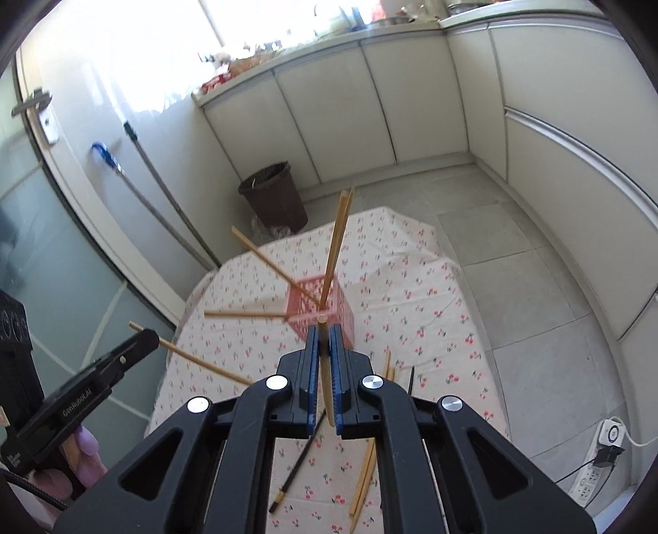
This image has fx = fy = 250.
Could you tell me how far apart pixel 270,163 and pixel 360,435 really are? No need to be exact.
1316 millimetres
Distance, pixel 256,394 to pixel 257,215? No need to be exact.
1160 millimetres
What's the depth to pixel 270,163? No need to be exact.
1200 millimetres
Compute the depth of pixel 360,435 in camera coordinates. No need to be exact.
67 millimetres
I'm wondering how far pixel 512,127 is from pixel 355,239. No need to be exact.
716 millimetres
